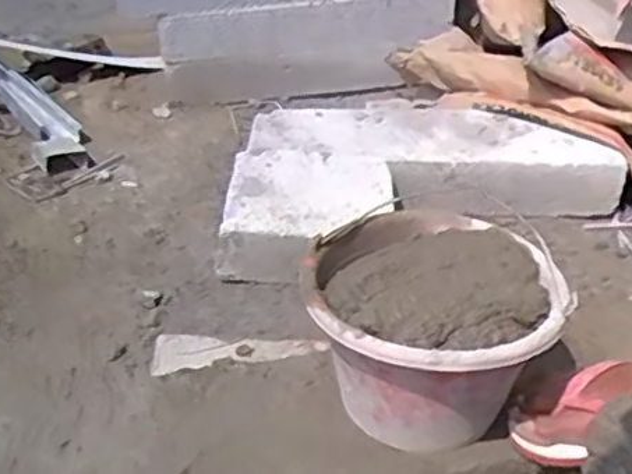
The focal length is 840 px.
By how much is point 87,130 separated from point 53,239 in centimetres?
34.4

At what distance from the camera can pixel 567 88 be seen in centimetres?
135.8

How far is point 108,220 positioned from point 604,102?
820 millimetres

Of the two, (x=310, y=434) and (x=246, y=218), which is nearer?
(x=310, y=434)

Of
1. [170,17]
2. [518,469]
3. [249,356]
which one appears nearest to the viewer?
[518,469]

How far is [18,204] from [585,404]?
3.125ft

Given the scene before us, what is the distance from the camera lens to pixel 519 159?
51.77 inches

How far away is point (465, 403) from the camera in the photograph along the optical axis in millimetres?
781

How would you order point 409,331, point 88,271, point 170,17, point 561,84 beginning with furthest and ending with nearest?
point 170,17 → point 561,84 → point 88,271 → point 409,331

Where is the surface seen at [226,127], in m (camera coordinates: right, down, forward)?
(-0.168, -0.206, 1.582)

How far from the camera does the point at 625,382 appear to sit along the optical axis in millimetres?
836

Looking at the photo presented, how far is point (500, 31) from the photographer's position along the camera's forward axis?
1.540m

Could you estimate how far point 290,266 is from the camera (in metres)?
1.188

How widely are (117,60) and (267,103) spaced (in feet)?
1.228

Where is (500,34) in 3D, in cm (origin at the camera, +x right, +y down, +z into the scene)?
(33.4, -36.8, 154.1)

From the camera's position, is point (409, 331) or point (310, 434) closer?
point (409, 331)

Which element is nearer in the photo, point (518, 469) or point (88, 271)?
point (518, 469)

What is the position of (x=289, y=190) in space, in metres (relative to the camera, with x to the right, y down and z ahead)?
(-0.037, -0.066, 1.190)

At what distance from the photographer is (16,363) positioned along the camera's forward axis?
1055 mm

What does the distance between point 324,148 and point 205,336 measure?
1.238 feet

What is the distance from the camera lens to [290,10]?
162.0 centimetres

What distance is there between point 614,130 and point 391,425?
2.554ft

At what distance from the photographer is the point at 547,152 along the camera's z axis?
133.2 cm
